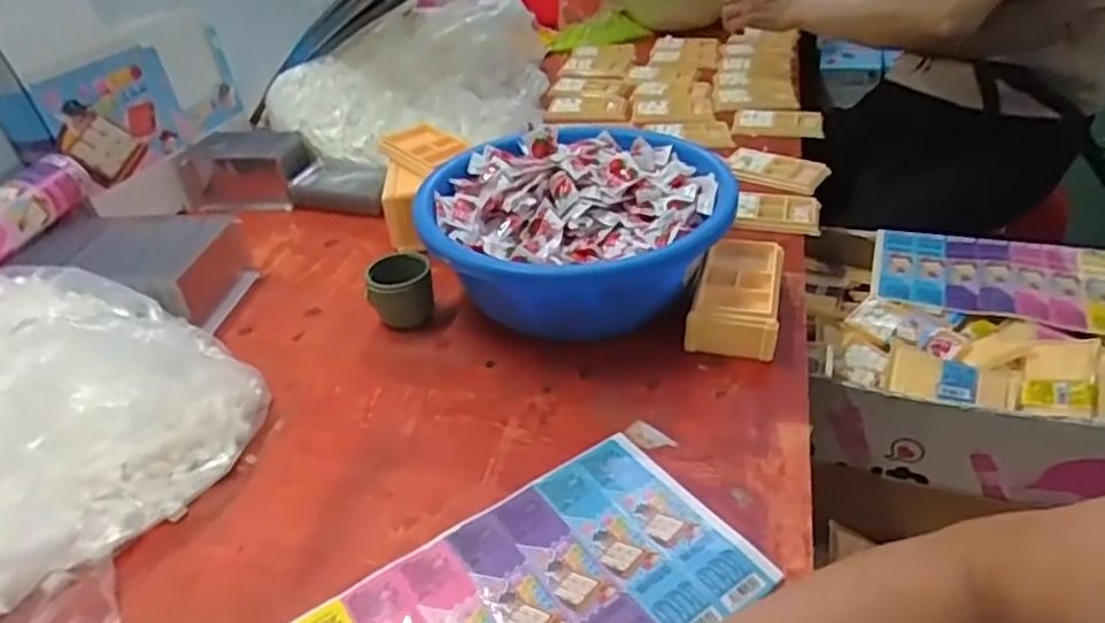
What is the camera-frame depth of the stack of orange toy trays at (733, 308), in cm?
71.6
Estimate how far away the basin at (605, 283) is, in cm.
75.3
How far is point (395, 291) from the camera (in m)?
0.71
